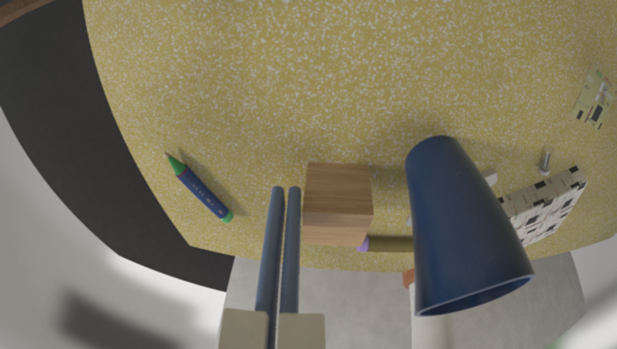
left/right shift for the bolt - 23cm right
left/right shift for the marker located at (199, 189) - 8cm left
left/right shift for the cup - 8cm right
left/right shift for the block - 3cm right
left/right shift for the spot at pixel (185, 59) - 6cm left
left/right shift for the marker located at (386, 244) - 10cm right
